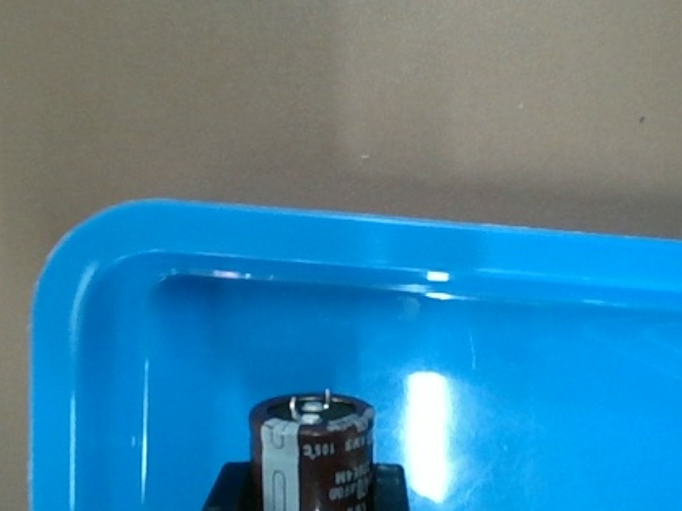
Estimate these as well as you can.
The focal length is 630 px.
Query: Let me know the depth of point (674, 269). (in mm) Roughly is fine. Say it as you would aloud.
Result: One hundred seventy-three millimetres
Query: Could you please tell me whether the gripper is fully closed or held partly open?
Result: The gripper is partly open, with its fingers kept apart by an object between them.
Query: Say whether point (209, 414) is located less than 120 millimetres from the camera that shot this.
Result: No
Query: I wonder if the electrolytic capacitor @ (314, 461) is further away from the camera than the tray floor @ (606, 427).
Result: No
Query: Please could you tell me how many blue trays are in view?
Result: There is one blue tray in view.
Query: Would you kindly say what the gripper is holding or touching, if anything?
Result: It appears to be holding a dark maroon cylindrical capacitor with a pale stripe.
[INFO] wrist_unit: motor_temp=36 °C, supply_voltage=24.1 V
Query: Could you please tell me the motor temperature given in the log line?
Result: The motor temperature in the log line is 36 °C.
